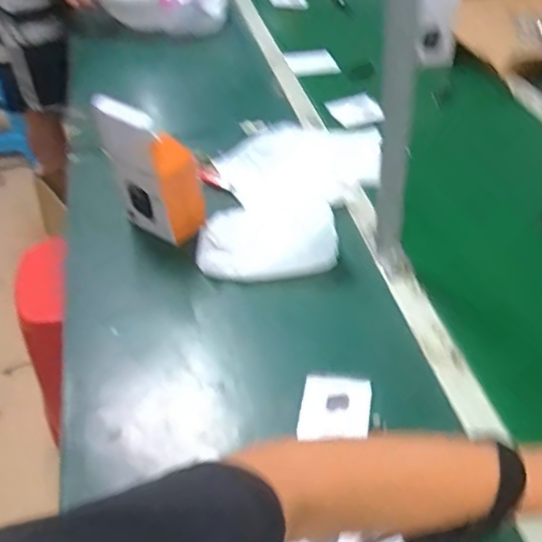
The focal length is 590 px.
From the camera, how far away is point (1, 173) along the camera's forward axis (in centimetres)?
238.4

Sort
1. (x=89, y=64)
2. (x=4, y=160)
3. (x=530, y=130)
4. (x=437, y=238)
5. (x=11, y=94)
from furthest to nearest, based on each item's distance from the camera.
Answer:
(x=4, y=160), (x=11, y=94), (x=89, y=64), (x=437, y=238), (x=530, y=130)

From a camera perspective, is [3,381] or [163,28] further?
[3,381]

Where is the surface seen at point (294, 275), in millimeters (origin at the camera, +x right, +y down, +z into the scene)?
(34, 7, 761)

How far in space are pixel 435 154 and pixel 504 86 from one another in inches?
7.19

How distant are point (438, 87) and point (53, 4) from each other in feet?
2.95

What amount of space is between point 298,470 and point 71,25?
135.4 cm

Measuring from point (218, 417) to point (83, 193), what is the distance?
45.5 centimetres

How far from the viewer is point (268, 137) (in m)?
0.92

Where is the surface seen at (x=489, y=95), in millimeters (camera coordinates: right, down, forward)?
(430, -343, 1128)

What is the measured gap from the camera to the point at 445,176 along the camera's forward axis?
1.20 m

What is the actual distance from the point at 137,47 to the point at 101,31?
0.09 metres

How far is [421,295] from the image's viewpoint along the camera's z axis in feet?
2.37

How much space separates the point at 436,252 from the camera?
1242 millimetres

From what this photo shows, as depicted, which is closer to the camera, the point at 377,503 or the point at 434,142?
the point at 377,503

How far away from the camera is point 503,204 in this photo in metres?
1.17

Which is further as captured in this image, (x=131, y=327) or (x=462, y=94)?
(x=462, y=94)

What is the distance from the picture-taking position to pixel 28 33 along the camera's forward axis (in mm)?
1464

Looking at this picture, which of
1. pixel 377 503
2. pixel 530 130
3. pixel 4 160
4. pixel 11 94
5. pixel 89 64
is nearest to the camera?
pixel 377 503

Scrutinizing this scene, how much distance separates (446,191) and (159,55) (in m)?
0.71

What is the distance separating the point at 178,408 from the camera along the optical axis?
2.073 feet

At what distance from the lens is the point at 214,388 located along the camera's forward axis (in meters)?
0.64

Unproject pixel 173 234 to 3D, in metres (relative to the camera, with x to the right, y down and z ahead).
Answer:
(-0.125, -0.046, 0.816)
